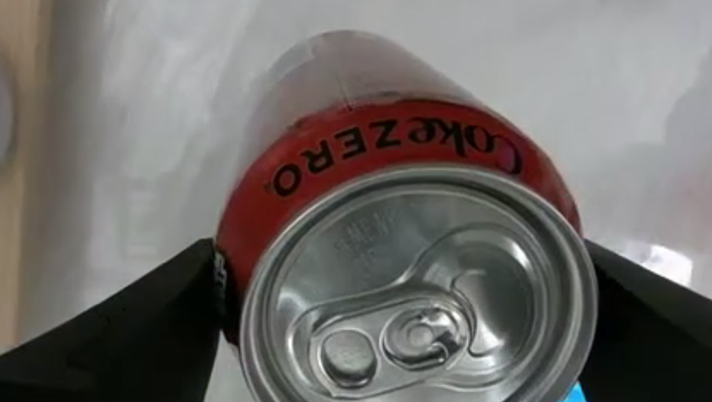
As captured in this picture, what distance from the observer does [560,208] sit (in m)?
0.087

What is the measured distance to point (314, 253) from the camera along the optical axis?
84 millimetres

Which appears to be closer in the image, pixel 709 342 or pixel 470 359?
pixel 709 342

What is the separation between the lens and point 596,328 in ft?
0.298

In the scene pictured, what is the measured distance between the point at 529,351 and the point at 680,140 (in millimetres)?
220

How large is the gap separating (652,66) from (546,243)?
0.214 meters

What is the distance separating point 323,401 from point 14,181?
12.3 cm

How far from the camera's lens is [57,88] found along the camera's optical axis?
0.199 m

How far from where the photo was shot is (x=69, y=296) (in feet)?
0.678

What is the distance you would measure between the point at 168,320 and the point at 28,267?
11.6cm

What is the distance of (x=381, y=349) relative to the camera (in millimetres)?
88

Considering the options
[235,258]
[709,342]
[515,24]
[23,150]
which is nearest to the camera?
[709,342]

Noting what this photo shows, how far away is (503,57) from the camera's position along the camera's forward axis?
0.790 ft

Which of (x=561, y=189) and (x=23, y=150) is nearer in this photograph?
(x=561, y=189)

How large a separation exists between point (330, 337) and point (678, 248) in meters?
0.240

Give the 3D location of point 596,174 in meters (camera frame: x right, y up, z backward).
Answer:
(0.108, 0.012, -0.256)

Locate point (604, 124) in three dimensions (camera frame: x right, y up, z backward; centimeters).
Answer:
(11.2, 3.5, -25.5)

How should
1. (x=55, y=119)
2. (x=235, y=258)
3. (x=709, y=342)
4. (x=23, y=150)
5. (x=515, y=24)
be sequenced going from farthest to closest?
(x=515, y=24) > (x=55, y=119) > (x=23, y=150) > (x=235, y=258) > (x=709, y=342)

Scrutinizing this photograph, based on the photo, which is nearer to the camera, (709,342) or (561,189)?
(709,342)

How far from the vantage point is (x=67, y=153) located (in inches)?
7.96

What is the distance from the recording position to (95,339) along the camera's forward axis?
6.5 cm

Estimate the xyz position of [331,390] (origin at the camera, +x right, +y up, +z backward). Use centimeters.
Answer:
(-0.4, -3.0, -8.9)

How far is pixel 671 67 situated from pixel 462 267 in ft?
0.751
